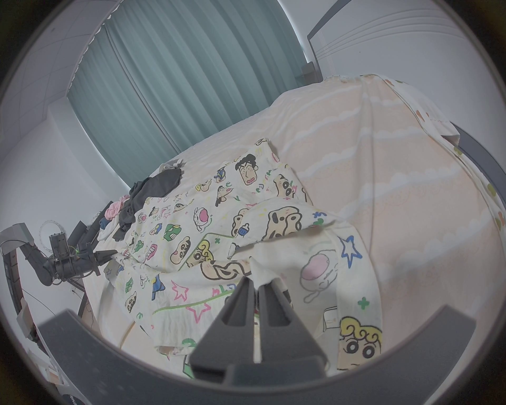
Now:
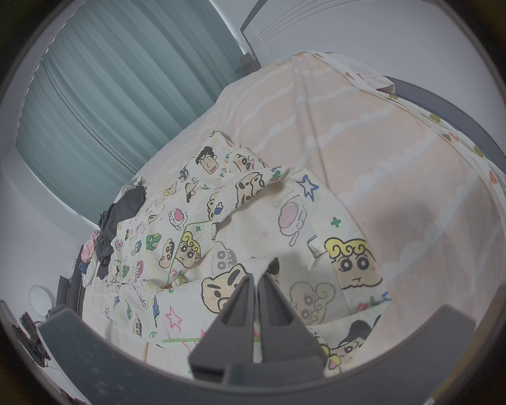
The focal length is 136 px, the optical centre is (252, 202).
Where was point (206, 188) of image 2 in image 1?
[237, 199]
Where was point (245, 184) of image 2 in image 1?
[279, 219]
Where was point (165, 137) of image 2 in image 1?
[214, 127]
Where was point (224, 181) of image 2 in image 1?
[259, 198]
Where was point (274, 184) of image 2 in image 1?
[311, 228]
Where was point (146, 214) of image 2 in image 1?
[175, 200]
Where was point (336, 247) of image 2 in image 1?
[351, 327]
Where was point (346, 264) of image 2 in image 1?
[352, 347]
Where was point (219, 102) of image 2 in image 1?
[274, 106]
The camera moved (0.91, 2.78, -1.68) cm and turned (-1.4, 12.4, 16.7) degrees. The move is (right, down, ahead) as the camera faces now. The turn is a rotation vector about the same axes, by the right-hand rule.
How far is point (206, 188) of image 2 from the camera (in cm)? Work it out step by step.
In image 1: (237, 199)
Lens distortion: small
Without the rotation = (237, 199) rotated by (1.4, -12.4, -16.7) degrees = (206, 205)
Shift in y = 205 - 188 = 17 px
Pixels from centre = 205 - 202 = 3 px
Depth = (focal length × move down - pixels from centre × move ahead) / shift = (136 × 2.78 - 3 × (-1.68)) / 17 = (378.08 - (-5.04)) / 17 = 383.12 / 17 = 22.5 cm
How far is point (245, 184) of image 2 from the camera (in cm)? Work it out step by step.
In image 1: (279, 219)
Lens distortion: small
Without the rotation = (279, 219) rotated by (1.4, -12.4, -16.7) degrees = (253, 211)
Shift in y = 211 - 184 = 27 px
Pixels from centre = 211 - 202 = 9 px
Depth = (focal length × move down - pixels from centre × move ahead) / shift = (136 × 2.78 - 9 × (-1.68)) / 27 = (378.08 - (-15.12)) / 27 = 393.2 / 27 = 14.6 cm
